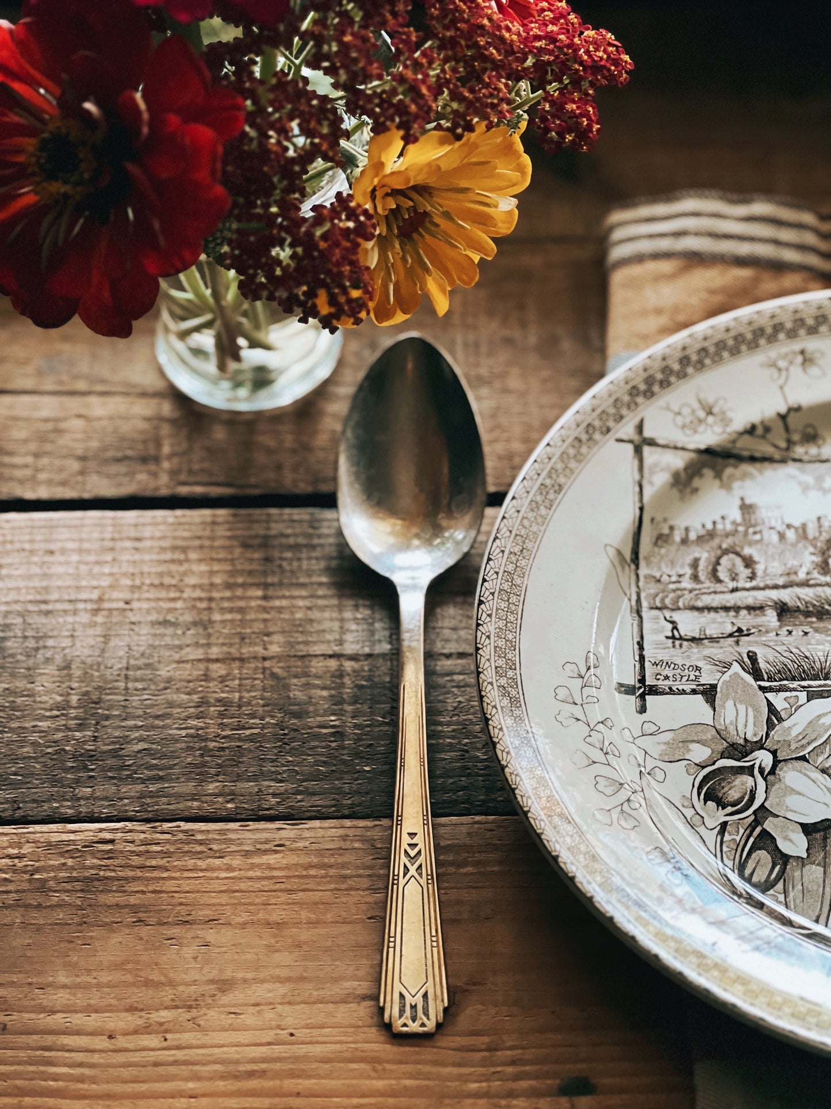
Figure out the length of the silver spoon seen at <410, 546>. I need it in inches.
8.1 inches

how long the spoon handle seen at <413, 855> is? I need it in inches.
4.4 inches

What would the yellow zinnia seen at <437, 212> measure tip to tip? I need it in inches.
2.1 inches

